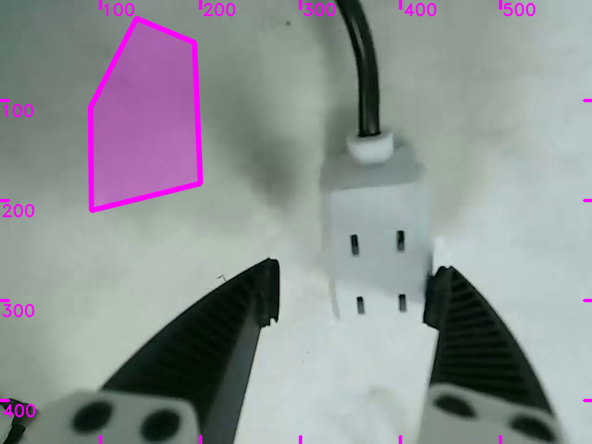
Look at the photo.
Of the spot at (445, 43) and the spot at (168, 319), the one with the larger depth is the spot at (168, 319).
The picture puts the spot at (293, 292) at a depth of 16 cm.
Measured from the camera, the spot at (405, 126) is 12 cm away.
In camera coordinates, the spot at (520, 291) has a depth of 15 cm.
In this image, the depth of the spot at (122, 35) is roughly 12 cm.
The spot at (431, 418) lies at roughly 7 cm from the camera.
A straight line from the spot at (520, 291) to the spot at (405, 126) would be 7 cm long.
